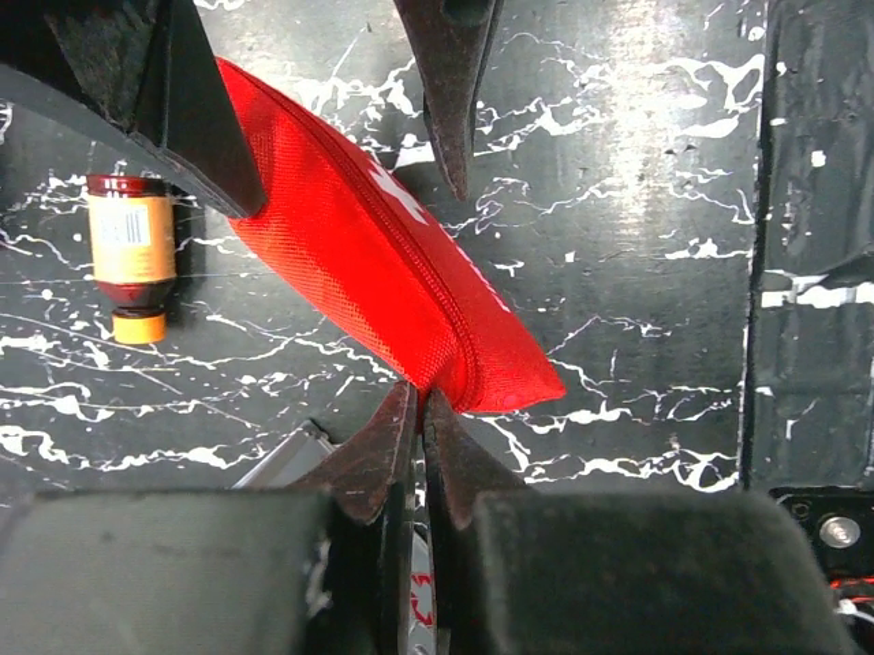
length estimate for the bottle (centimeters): 9.9
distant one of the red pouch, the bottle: bottle
